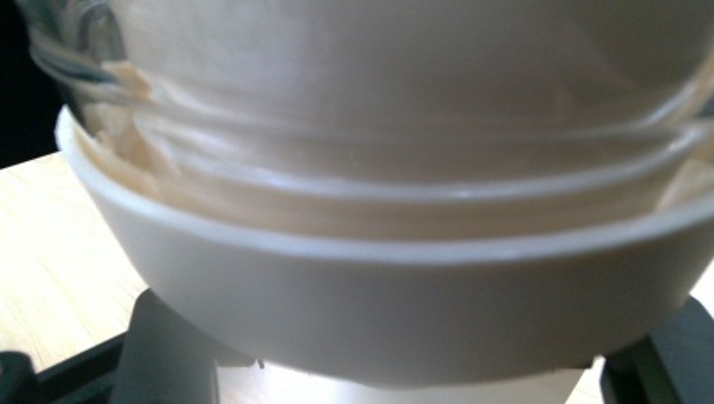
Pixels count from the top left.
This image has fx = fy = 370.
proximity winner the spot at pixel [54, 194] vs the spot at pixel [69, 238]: spot at pixel [69, 238]
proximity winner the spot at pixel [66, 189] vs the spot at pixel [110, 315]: spot at pixel [110, 315]
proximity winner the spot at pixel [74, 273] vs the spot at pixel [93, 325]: spot at pixel [93, 325]
